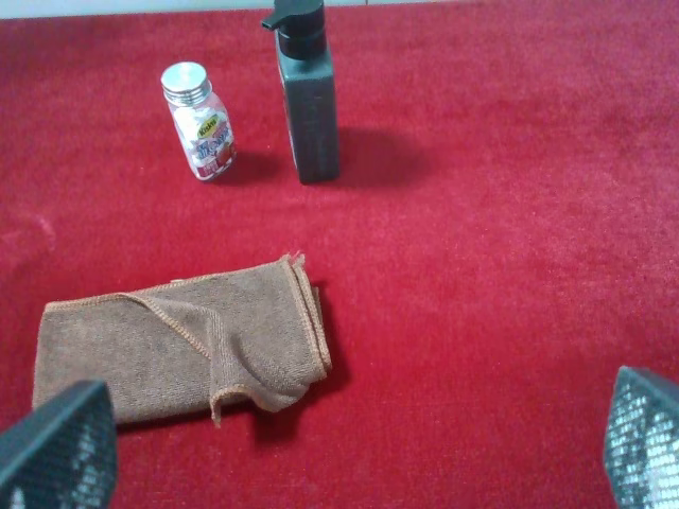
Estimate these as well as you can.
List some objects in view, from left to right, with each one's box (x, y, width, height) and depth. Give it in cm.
- brown cloth: [33, 257, 298, 167], 40.4 cm
- small bottle with silver lid: [161, 62, 75, 119], 47.0 cm
- dark gray pump bottle: [262, 0, 78, 183], 41.6 cm

